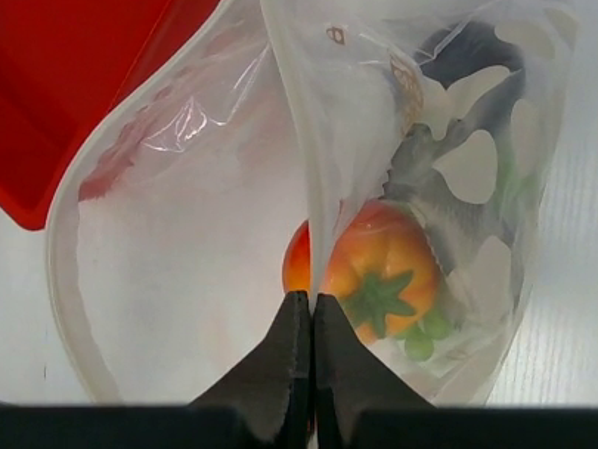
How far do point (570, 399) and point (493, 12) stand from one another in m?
0.243

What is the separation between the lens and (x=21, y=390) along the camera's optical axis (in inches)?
20.75

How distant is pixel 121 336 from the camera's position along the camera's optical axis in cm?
47.5

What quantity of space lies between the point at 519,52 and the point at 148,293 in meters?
0.318

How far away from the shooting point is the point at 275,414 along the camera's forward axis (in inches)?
2.93

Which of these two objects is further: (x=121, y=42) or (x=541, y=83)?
(x=121, y=42)

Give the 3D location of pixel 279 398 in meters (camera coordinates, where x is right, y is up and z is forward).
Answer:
(-0.003, -0.025, 0.082)

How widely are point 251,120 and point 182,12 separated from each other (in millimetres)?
85

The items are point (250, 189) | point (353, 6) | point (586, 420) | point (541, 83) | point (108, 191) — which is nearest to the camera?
point (586, 420)

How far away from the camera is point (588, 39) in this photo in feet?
1.069

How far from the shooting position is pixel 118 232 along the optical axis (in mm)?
463

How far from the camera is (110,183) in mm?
454

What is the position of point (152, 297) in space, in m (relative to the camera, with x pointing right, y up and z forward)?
(-0.115, -0.058, 0.459)

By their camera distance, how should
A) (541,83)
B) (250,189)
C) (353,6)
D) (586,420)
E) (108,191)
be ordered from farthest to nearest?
(108,191) > (250,189) > (353,6) > (541,83) > (586,420)

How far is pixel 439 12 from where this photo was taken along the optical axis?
0.354 m

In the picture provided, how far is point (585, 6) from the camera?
1.064 ft

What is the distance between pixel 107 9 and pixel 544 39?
0.310m

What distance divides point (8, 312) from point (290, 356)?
49.6cm

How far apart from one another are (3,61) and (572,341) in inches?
18.84

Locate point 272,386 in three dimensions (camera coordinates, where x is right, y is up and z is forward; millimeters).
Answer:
(-4, -24, 86)

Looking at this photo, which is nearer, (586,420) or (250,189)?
(586,420)

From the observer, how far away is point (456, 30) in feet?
1.134

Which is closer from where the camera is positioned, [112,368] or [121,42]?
[121,42]
